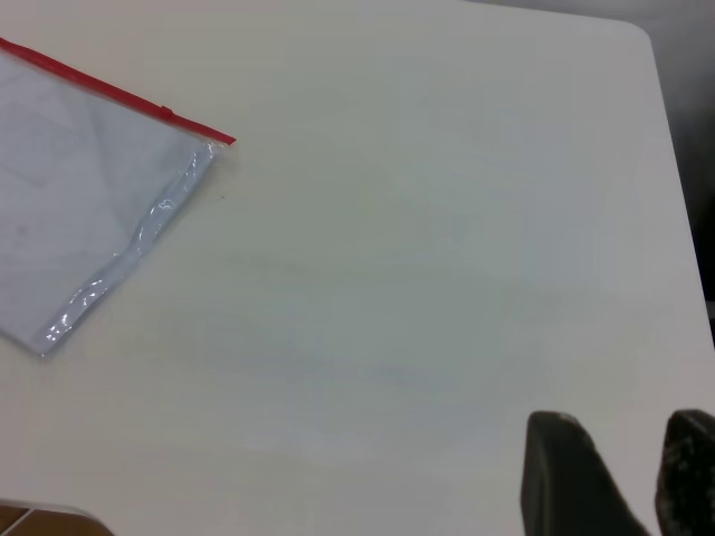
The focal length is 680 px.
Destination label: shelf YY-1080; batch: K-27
Is the surface at (577, 508) further back in the scene than the bag near (78, 212)? Reply YES or NO. -> NO
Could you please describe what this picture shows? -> A clear plastic zip bag with a red strip along its top lies at the left of a plain, pale tabletop, with the dark tips of a gripper visible at the lower right.
i need the depth for the surface at (29, 127)
[millimetres] Leave out the unit. -> 599
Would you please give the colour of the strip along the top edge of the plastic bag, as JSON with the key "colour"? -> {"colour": "red"}
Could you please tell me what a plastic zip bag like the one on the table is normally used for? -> Storing small items
Tell me how far into the scene the surface at (132, 372) sits, measured from the camera. [millimetres] Leave out the unit. -> 488
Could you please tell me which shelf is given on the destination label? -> The destination label gives shelf YY-1080.
